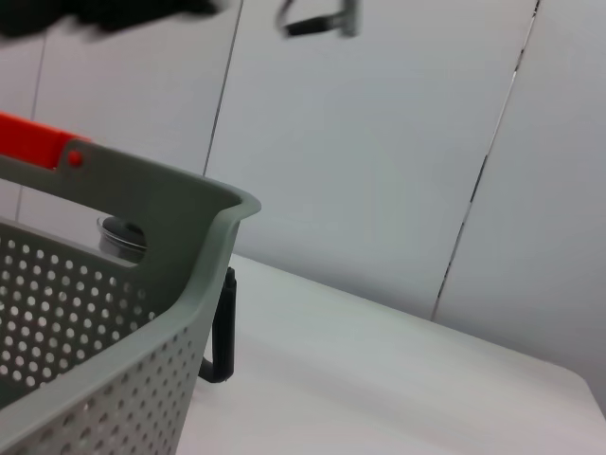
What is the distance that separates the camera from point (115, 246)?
17.27 inches

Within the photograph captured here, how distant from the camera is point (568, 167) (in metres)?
0.766

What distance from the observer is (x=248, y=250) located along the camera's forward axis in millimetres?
883

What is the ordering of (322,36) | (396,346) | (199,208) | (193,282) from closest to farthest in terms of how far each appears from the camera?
1. (193,282)
2. (199,208)
3. (396,346)
4. (322,36)

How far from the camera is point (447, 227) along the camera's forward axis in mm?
813

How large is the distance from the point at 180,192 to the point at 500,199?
58.5 centimetres

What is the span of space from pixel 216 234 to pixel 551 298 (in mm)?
690

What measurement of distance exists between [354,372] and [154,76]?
52.3cm

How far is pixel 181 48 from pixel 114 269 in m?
0.573

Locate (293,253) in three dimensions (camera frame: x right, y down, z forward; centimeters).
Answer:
(-0.5, 3.4, 86.9)

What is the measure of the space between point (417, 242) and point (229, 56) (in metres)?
0.378

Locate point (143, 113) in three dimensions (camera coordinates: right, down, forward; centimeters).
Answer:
(-22.7, -17.5, 85.8)

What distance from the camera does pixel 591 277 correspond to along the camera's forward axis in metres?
0.784

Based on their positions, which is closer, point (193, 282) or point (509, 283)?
point (193, 282)

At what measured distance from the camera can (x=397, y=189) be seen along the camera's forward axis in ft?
2.686

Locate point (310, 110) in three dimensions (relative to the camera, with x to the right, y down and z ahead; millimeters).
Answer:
(19, -173, 825)

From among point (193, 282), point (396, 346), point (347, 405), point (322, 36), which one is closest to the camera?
point (193, 282)

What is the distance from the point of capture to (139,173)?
1.068 ft

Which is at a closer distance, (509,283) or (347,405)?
(347,405)

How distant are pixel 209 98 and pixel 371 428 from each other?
537mm

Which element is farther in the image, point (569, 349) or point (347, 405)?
point (569, 349)

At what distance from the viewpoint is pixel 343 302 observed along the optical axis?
0.788 meters

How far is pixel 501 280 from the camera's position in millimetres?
810
